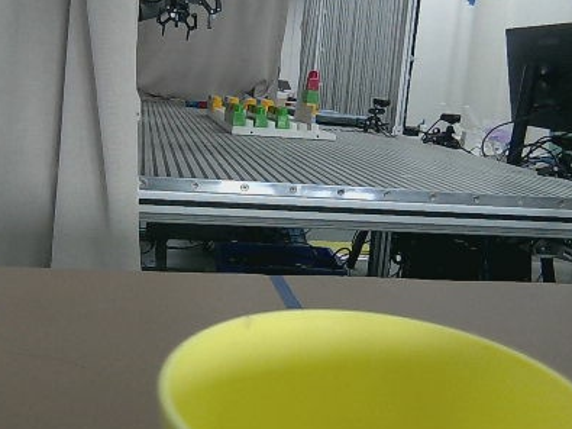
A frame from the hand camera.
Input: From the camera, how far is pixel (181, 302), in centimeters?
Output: Close to 41.5 centimeters.
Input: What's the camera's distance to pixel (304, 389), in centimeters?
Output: It's roughly 15.6 centimeters from the lens.
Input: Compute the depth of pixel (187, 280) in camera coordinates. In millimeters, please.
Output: About 457 millimeters.
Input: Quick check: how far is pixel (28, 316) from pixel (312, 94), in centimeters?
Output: Close to 162.0 centimeters.
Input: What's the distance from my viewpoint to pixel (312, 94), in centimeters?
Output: It's 192.4 centimeters away.
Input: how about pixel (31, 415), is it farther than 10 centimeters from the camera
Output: yes
